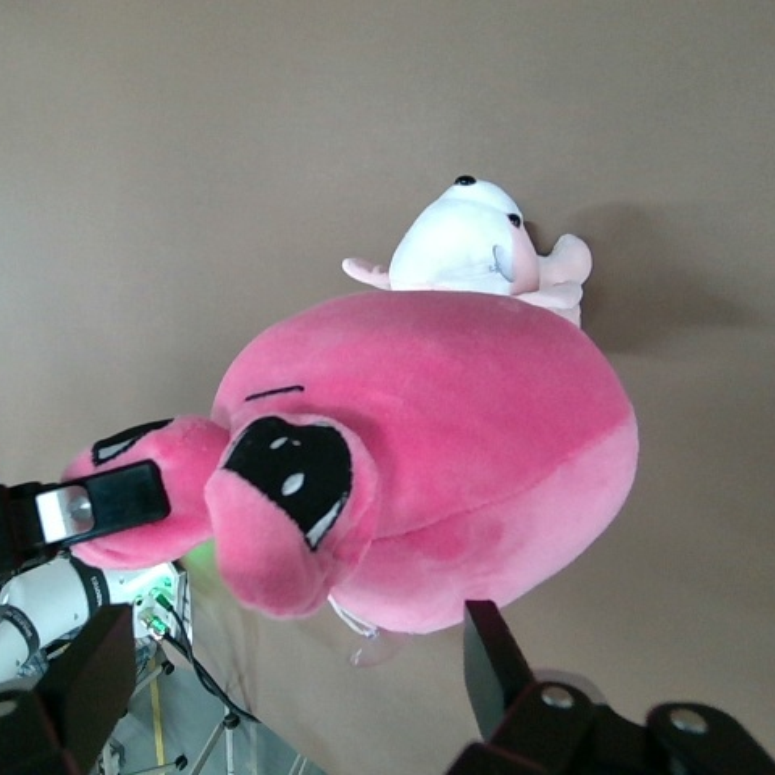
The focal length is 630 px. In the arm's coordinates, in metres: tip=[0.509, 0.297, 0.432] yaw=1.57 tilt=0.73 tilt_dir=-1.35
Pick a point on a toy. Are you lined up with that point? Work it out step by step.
Toy: at (464, 451)
Where the gripper would land if it went straight down: (357, 578)
Offset right in the picture ≈ 0.019 m
Offset up in the picture ≈ 0.037 m
Picture right, in the arm's axes = (cos(yaw), sin(yaw)) = (cos(1.57), sin(1.57)) = (0.001, 1.000)
Picture up, in the arm's axes = (-sin(yaw), cos(yaw)) = (-1.000, 0.001)
Move = offset right × picture right + offset up × picture up = 0.019 × (0.001, 1.000) + 0.037 × (-1.000, 0.001) = (-0.037, 0.019) m
Goal = tip + move = (0.509, 0.297) + (-0.037, 0.019) = (0.472, 0.316) m
Distance to move = √((-0.037)² + 0.019²) = 0.042 m
Lined up (within 0.02 m)? 0.042 ≥ 0.02, so no
